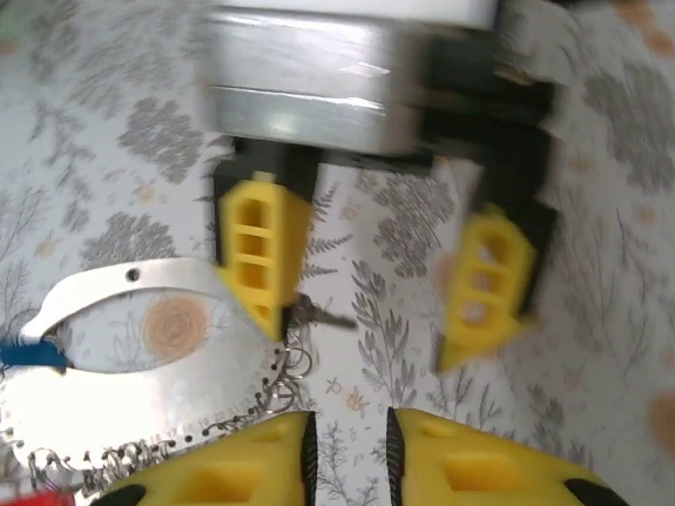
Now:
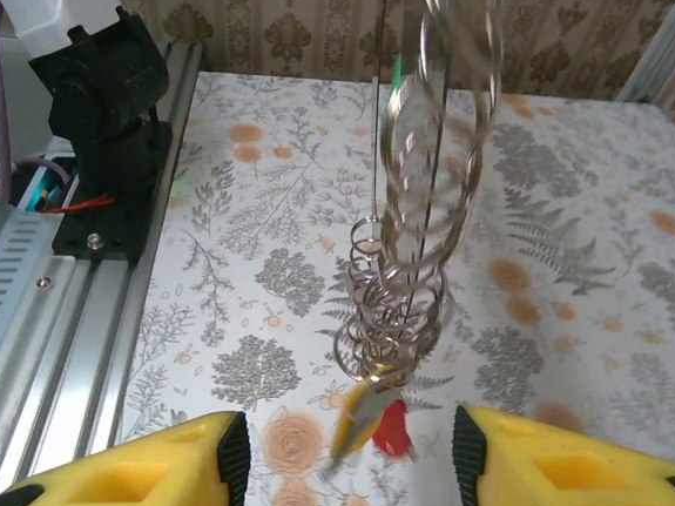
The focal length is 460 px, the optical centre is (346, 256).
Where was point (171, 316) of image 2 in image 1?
[24, 200]
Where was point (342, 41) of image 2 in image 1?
out of view
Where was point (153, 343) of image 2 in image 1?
[6, 236]
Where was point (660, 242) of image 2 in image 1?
[616, 41]
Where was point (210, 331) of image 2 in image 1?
[72, 214]
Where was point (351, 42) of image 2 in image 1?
out of view
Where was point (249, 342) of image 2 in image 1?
[119, 221]
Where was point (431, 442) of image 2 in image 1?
[322, 308]
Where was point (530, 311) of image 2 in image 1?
hidden
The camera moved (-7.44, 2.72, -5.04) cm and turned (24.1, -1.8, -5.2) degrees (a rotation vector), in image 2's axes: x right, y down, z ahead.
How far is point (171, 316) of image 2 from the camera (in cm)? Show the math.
Match in image 1: (24, 200)
Lens distortion: small
With the camera's turn undone = (24, 200) rotated by (-24.1, 1.8, 5.2) degrees = (35, 367)
Shift in x = 35 - 171 = -136 px
Pixels from centre = 35 - 346 = -311 px
Depth = (focal length * move right - pixels from centre * move ahead) / shift = (460 * (-7.44) - (-311) * (-5.04)) / (-136) = (-3422.4 - 1567.44) / (-136) = -4989.84 / (-136) = 36.7 cm
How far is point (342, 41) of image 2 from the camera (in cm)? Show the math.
Match in image 1: out of view, so can't triangulate
Depth: about 68.7 cm
